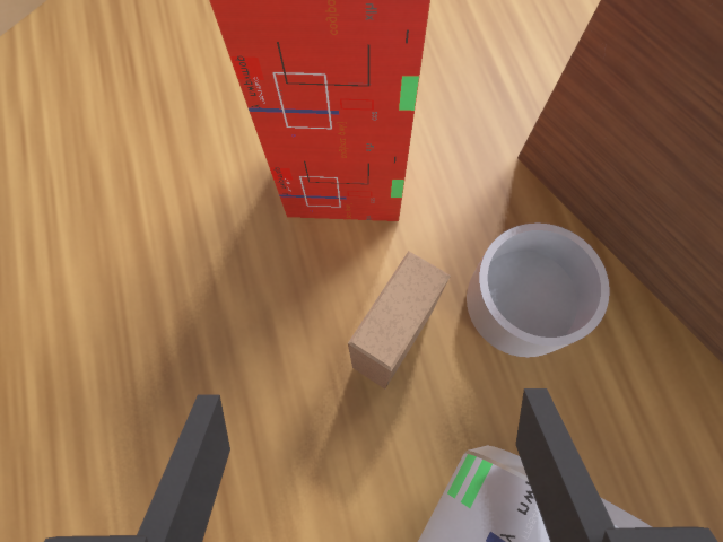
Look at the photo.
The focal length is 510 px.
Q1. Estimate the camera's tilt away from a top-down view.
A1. About 19°

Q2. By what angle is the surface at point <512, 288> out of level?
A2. About 0°

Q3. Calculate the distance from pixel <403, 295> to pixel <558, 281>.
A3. About 0.077 metres

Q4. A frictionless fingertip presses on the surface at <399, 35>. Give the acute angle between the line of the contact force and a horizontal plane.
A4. About 0°

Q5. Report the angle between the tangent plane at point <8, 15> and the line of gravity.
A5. About 0°

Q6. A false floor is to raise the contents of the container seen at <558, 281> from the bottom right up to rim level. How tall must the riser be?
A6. About 0.019 metres

